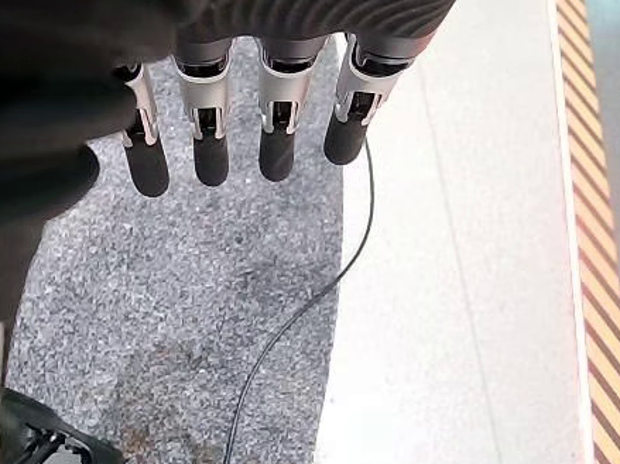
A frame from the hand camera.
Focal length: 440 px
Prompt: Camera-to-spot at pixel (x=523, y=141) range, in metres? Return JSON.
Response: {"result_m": 0.887}

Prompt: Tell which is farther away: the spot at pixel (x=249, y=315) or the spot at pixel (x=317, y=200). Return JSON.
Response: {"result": "spot at pixel (x=317, y=200)"}

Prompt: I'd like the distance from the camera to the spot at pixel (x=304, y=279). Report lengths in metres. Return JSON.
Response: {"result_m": 0.609}

